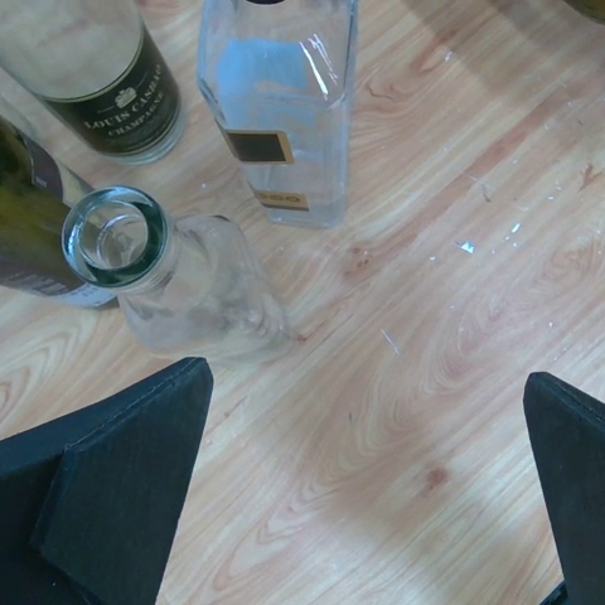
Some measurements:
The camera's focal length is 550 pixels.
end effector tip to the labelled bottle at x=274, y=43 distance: 5.7 in
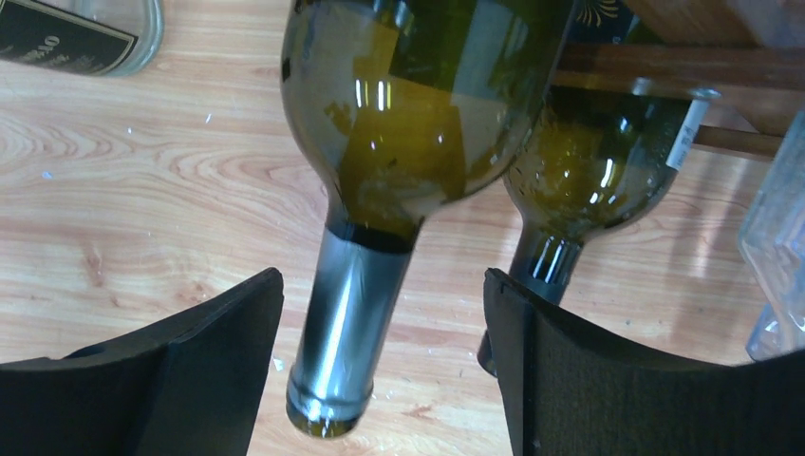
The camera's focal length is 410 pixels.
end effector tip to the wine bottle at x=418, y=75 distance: 3.0 in
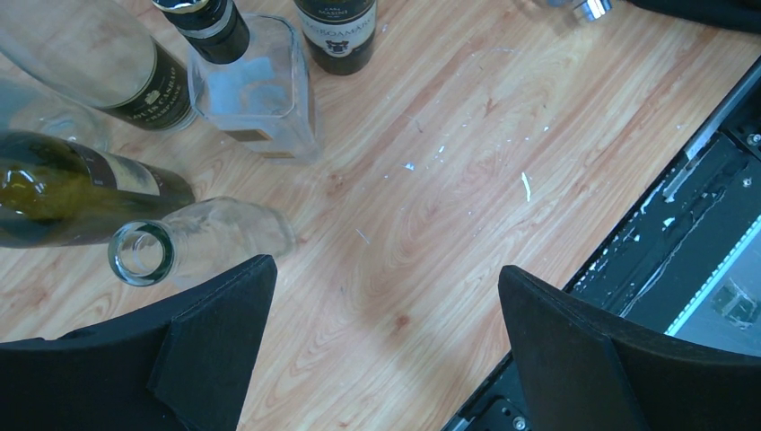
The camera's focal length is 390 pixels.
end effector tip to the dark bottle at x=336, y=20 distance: 9.6 in
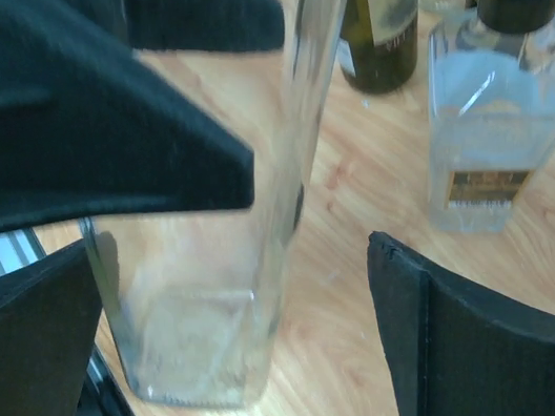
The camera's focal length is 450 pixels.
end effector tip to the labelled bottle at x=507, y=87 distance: 5.7 in
